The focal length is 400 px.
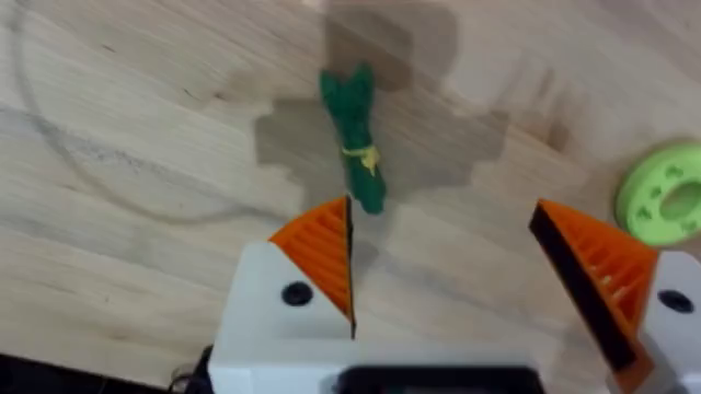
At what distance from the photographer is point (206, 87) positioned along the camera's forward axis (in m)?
0.264

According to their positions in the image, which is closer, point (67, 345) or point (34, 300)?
point (34, 300)

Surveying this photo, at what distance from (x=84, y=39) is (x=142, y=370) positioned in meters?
0.287

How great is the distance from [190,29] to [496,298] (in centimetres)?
34.2

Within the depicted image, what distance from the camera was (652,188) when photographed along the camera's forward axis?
0.323 m

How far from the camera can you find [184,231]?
1.017 feet

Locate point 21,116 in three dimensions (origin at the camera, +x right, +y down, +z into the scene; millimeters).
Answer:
(-211, -55, 258)

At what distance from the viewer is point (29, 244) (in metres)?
0.299

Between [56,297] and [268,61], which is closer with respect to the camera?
[268,61]

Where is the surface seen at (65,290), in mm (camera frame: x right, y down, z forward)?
(-227, 72, 321)

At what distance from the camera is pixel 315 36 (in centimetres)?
25.8

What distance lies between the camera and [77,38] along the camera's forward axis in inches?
9.52

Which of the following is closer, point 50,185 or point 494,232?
point 50,185

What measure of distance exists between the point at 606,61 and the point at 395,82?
0.156m

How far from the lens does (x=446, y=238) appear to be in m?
0.344

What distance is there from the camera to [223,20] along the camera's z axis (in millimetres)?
247

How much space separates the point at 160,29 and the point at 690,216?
0.436 metres
